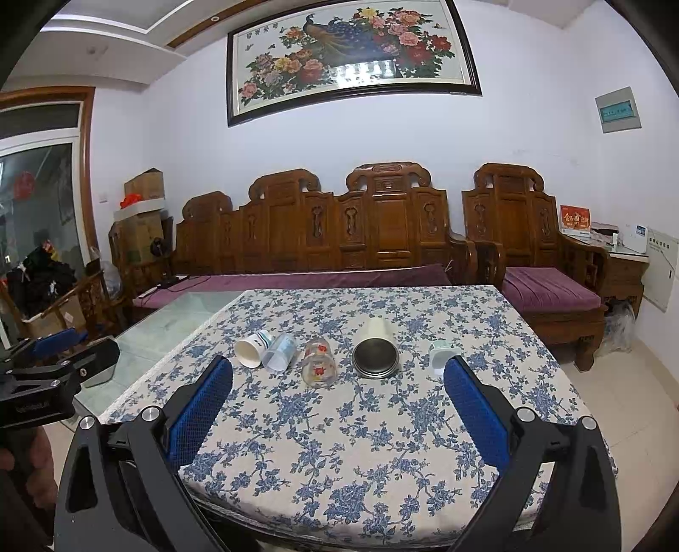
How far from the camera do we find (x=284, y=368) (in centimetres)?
53.7

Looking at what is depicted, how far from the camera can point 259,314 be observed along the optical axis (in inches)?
32.60

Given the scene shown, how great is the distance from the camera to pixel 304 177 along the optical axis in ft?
5.258

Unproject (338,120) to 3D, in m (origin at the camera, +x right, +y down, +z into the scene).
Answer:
(0.003, -1.077, 1.458)

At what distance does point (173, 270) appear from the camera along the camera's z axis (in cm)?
197.8

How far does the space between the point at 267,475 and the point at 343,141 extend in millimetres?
1706

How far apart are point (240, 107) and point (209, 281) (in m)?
1.336

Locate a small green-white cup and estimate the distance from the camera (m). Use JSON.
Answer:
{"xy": [441, 356], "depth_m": 0.458}

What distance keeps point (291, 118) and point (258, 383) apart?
1.694 m

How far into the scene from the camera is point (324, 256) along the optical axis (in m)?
1.647

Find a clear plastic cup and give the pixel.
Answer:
(279, 351)

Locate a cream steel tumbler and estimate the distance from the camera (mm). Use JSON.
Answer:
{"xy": [375, 348], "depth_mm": 485}

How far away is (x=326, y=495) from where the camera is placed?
0.261 m

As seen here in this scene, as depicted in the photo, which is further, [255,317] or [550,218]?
[550,218]

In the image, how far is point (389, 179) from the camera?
1.491m

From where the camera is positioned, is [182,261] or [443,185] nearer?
[443,185]

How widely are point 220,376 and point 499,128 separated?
1889 millimetres

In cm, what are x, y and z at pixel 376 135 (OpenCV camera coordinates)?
(24.3, -94.7, 144.2)

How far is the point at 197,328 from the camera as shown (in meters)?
0.767

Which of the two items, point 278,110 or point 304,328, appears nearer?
point 304,328

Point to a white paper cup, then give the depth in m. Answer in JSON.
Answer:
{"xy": [253, 348], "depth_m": 0.543}
